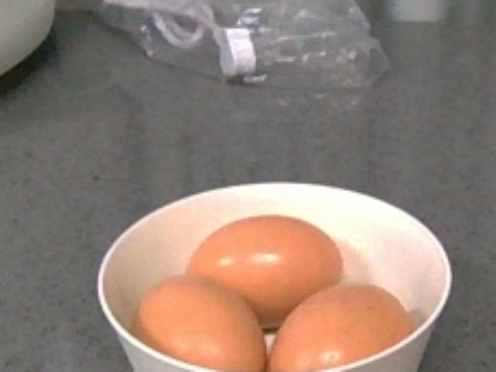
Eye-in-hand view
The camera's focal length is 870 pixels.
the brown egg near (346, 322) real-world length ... 45 millimeters.
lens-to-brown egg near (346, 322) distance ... 278 millimeters.
